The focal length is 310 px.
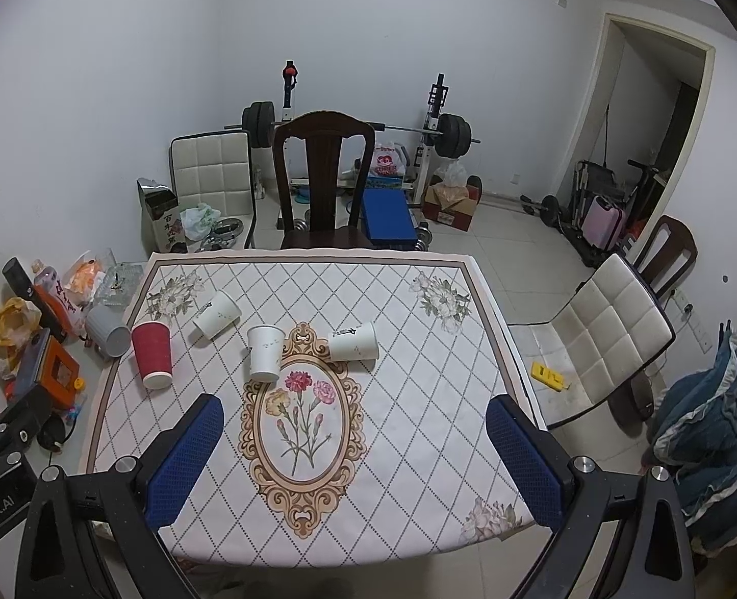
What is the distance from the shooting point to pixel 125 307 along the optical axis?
0.618 metres

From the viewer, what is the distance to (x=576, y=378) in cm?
98.8

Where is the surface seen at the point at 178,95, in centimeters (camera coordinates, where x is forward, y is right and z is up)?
(113.2, -94.7, 105.0)

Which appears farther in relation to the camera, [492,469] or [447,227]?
[447,227]

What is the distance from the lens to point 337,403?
54.5 centimetres

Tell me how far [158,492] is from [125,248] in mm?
1258

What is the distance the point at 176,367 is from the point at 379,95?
2246 mm

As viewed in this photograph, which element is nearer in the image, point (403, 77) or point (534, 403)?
point (534, 403)

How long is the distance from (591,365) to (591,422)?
2.255 ft

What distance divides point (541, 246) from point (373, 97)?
1.852 metres

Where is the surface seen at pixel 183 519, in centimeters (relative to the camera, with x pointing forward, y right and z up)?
(35.1, -29.6, -35.8)

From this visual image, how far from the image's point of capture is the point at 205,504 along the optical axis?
1.246ft

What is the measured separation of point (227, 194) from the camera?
1366 mm

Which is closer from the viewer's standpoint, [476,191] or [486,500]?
[486,500]

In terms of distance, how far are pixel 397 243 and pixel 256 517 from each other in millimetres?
1625

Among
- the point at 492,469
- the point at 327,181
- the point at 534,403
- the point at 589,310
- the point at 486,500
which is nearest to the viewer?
the point at 486,500

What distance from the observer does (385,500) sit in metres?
0.435

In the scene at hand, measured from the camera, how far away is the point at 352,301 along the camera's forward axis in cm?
71.8

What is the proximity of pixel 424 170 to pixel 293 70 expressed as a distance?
1.225 m

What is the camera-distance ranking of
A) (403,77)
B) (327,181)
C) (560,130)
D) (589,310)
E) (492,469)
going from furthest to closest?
(560,130)
(403,77)
(327,181)
(589,310)
(492,469)

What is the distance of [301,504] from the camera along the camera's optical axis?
0.413 metres

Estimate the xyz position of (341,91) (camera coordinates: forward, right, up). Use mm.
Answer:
(1925, -180, 1515)

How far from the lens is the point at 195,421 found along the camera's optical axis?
8.6 cm
